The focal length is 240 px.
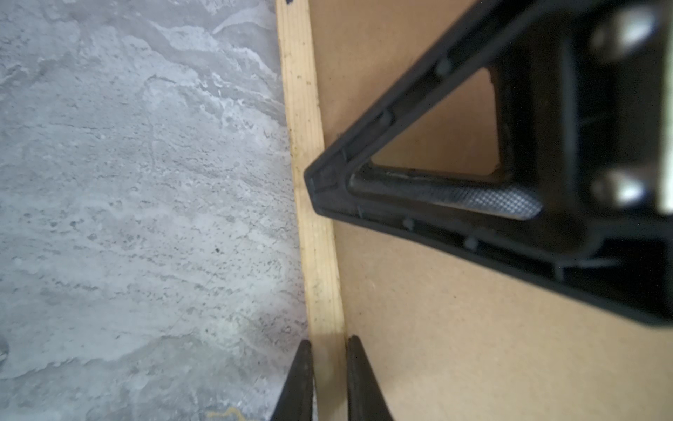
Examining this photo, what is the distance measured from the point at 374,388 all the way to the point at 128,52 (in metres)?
0.168

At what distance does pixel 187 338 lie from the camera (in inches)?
4.28

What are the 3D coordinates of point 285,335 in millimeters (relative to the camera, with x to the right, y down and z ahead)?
(-21, 52, 111)

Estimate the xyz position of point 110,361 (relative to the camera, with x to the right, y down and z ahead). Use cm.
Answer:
(-9.9, 6.1, 10.6)

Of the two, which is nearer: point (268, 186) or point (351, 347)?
point (351, 347)

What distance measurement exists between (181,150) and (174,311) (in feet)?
0.230

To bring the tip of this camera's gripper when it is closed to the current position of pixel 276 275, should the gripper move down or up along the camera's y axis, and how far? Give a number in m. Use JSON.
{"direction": "up", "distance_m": 0.025}

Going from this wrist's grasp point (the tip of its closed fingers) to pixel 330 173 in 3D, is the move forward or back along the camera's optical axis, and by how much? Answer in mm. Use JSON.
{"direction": "back", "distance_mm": 21}

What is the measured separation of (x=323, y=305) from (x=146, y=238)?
0.087 m

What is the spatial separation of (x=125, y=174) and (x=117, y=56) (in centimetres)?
5.4

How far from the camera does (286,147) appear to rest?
115 millimetres

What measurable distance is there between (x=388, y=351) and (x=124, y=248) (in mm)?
128

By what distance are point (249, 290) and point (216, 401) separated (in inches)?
1.92

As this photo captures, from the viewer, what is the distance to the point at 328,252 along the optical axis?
0.095 meters

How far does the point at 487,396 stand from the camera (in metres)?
0.104

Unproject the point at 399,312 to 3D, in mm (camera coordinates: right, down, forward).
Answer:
(31, 39, 104)

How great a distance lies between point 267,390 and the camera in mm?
110

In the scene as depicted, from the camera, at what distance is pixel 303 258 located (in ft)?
0.313

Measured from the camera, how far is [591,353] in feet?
0.347

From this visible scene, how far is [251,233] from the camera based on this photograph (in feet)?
0.369

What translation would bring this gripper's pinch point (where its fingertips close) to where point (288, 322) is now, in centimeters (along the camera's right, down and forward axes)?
(-1.9, -0.4, 1.7)

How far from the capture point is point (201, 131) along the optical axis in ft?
0.371

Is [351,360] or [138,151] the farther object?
[138,151]

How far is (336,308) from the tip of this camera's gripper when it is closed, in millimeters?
17

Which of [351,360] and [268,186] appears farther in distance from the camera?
[268,186]
